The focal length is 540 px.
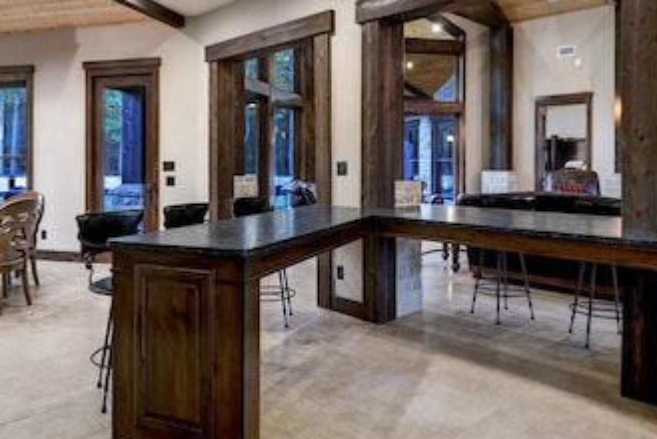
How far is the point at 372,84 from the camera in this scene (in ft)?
13.1

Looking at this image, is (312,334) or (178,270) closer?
(178,270)

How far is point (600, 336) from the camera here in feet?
12.7

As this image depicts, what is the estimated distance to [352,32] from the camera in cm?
412

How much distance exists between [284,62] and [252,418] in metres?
7.40

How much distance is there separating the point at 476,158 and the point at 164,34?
16.8 feet

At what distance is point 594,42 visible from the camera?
781cm

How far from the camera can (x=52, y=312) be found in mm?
4527

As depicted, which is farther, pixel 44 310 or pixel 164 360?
pixel 44 310

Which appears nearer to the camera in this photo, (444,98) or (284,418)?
(284,418)

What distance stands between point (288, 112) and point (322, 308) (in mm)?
5158

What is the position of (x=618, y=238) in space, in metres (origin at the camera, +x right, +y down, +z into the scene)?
(1.31, 0.07, 2.49)

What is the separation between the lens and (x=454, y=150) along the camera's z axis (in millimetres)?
8834

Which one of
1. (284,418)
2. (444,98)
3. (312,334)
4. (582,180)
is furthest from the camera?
(444,98)

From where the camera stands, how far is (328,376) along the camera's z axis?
3.23 meters

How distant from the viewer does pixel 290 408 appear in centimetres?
283

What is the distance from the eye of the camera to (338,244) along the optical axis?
311 centimetres

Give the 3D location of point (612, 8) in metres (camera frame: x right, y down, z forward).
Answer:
(4.13, -3.09, 7.58)

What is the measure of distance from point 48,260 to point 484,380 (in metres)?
5.59

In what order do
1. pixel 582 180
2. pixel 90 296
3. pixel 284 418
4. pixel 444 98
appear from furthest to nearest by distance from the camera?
1. pixel 444 98
2. pixel 582 180
3. pixel 90 296
4. pixel 284 418

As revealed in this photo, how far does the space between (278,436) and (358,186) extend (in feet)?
6.91

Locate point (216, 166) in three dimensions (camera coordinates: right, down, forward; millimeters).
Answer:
(-1183, -585, 5712)

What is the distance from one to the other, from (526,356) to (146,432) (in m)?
2.27
